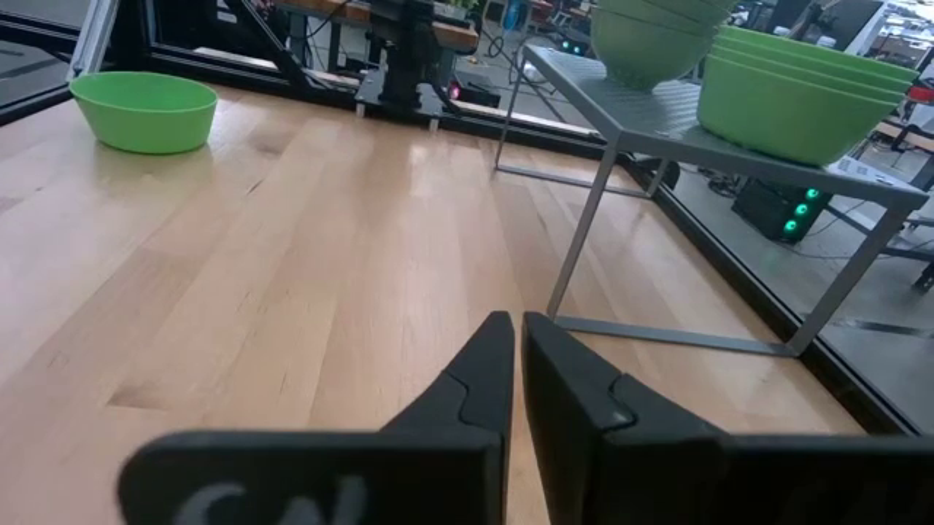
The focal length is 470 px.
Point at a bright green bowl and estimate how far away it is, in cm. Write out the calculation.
Position in the image: (647, 53)
Edge pixels: (592, 42), (690, 67)
Apparent span = √((690 - 592)² + (67 - 42)²) = 101 px
True span ≈ 9.5 cm
Depth = focal length · true span / apparent span = 470 · 9.5 / 101 = 44.2 cm
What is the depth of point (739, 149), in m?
0.33
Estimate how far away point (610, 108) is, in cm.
34.3
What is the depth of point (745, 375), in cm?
39.2
